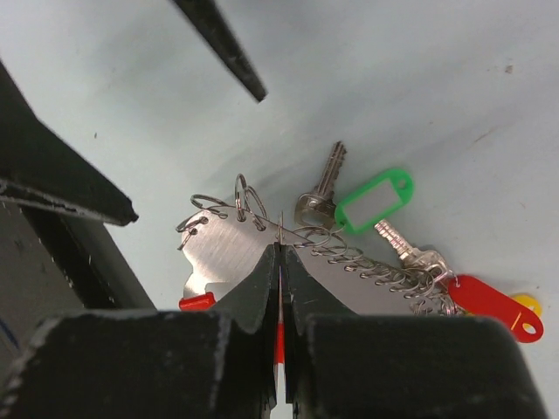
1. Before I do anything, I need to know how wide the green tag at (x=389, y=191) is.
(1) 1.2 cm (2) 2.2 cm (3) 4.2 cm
2
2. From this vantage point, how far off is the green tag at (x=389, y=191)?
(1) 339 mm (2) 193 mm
2
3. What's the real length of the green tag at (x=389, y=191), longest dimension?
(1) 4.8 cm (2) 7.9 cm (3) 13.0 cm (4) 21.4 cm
1
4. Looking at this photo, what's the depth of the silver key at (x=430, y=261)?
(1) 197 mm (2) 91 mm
1
